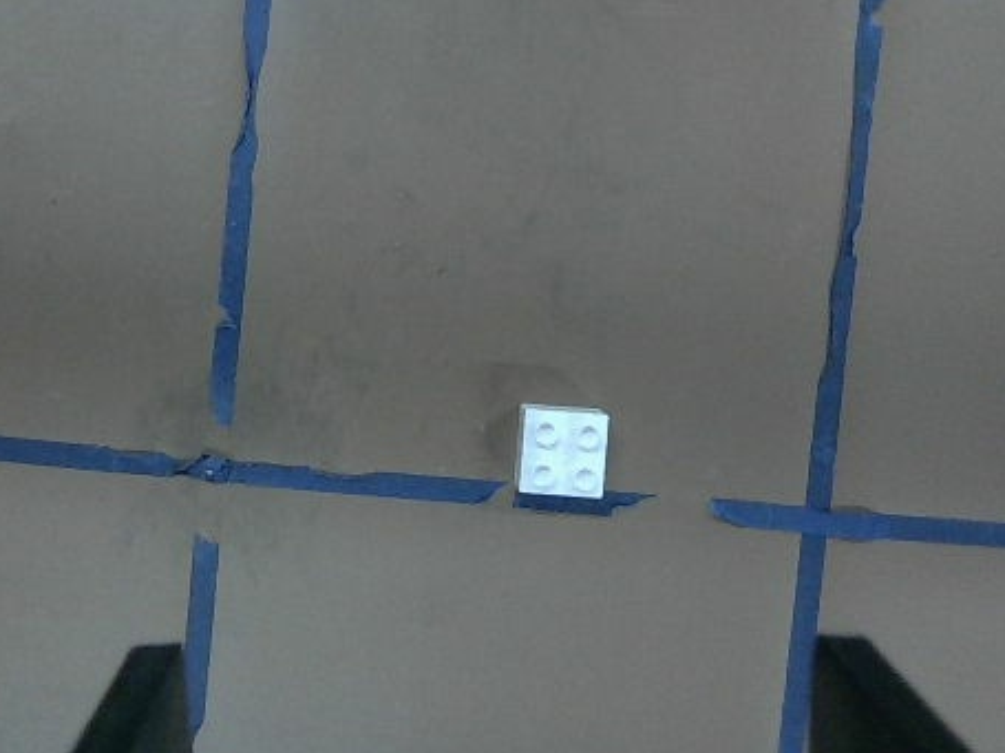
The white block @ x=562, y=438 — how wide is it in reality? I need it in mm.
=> It's about 32 mm across.
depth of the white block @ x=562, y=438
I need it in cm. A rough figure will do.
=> 39 cm, roughly.
